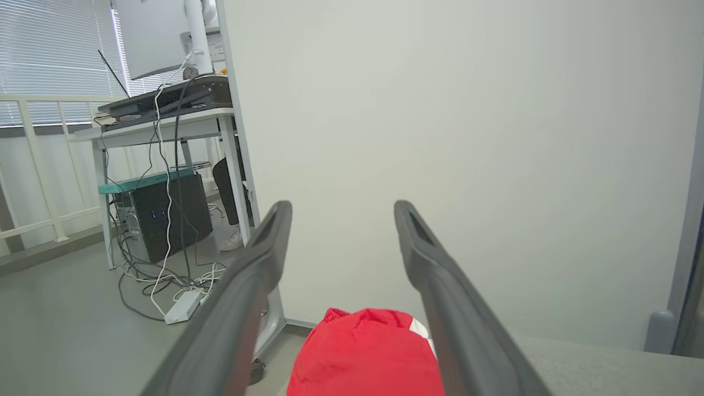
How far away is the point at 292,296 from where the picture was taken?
927mm

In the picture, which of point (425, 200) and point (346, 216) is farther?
point (346, 216)

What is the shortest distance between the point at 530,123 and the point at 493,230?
24.8cm

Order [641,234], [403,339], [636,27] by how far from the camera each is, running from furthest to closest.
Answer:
[641,234] > [636,27] > [403,339]

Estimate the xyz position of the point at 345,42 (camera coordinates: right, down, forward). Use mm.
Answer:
(-23, -409, 645)

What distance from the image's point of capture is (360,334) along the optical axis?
350 millimetres

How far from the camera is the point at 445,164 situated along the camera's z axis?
24.93 inches

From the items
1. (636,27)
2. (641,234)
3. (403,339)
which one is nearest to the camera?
(403,339)

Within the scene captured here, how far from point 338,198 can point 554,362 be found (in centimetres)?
57.7

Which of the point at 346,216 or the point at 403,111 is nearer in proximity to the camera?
the point at 403,111

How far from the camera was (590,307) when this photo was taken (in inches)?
23.16

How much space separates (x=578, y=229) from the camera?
1.844 ft

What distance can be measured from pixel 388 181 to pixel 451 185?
15.5cm

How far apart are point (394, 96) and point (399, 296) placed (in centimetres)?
54.1

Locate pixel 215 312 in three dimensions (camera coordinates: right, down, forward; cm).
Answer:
(-3.3, 2.5, 6.2)

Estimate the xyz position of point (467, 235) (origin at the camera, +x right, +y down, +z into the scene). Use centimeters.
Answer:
(28.0, 6.5, 65.6)

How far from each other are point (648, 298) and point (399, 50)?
774 mm

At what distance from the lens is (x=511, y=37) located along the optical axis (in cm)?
52.3

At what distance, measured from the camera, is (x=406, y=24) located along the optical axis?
58.6 centimetres

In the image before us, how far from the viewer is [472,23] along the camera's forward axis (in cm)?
54.2

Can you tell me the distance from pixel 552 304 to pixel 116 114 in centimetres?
199.5

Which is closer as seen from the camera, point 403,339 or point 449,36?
point 403,339

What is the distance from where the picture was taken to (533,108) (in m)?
0.54
